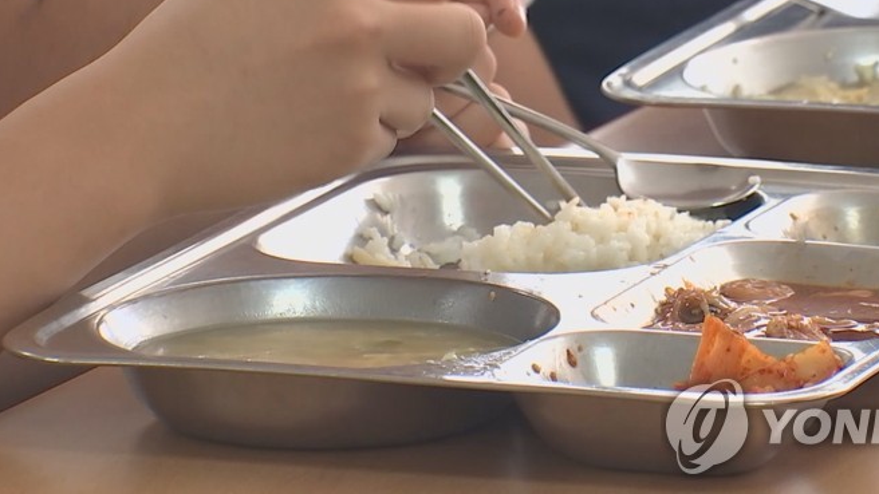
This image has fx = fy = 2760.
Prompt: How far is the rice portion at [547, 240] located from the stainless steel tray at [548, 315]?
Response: 63 millimeters

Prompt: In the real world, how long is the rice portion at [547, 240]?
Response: 122 millimeters

